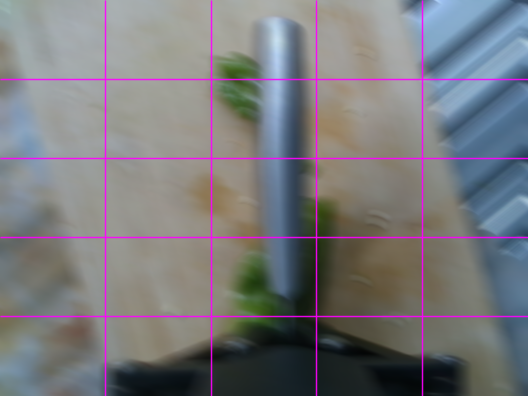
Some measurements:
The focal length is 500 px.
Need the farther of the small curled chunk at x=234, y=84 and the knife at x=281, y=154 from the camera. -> small curled chunk
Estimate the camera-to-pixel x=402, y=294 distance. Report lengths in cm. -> 29.6
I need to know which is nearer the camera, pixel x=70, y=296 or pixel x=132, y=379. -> pixel x=132, y=379
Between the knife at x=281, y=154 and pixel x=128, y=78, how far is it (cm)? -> 19.1
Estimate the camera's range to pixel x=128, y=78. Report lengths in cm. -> 30.6
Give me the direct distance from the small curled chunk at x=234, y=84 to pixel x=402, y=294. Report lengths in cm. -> 15.9
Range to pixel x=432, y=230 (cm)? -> 29.5
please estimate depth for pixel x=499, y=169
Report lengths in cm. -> 31.1
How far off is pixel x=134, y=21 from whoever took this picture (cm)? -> 30.5
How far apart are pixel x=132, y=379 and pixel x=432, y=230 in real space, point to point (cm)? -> 22.2
